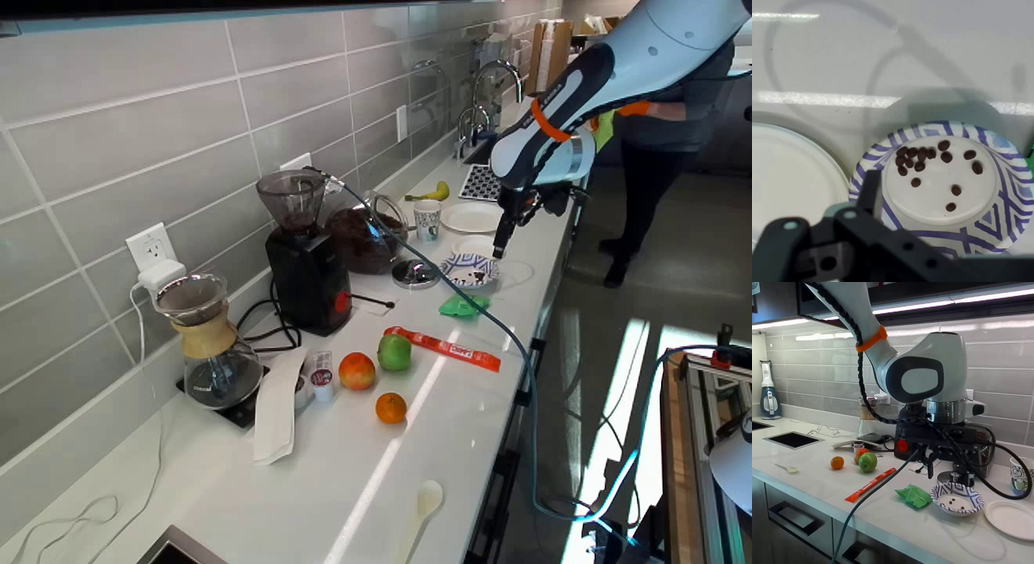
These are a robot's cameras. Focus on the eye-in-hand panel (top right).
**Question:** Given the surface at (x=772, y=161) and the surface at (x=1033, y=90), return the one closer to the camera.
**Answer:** surface at (x=1033, y=90)

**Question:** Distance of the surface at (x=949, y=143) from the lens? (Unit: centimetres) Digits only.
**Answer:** 27.4

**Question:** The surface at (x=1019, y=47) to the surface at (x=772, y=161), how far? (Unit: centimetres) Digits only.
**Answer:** 22.3

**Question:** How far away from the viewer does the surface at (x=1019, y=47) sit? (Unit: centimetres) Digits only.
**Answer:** 23.4

